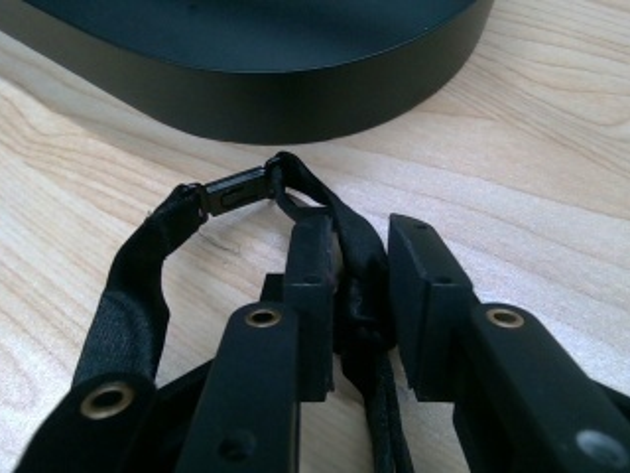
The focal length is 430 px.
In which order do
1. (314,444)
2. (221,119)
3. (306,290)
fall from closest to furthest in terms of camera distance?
(306,290) → (314,444) → (221,119)

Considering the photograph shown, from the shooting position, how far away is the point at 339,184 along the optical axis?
124mm

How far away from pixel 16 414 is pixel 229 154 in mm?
85

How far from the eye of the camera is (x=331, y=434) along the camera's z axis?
0.10 metres

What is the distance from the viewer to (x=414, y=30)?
0.477 feet

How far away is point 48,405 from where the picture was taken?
4.04 inches

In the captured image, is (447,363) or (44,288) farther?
(44,288)

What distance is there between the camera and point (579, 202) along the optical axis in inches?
4.69

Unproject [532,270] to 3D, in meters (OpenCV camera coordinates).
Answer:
(0.058, 0.009, 0.112)

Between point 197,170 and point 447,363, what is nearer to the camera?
point 447,363

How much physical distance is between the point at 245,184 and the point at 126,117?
0.06m

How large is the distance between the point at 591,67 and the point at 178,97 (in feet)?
0.43

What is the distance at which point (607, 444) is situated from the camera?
0.147ft

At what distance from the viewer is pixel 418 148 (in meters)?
0.13

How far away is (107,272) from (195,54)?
79mm

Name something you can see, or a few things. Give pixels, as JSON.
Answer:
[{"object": "black strap", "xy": [138, 294]}]

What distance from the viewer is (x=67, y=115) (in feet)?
0.45

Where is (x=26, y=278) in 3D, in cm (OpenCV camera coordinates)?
(-7.7, 1.1, 11.6)
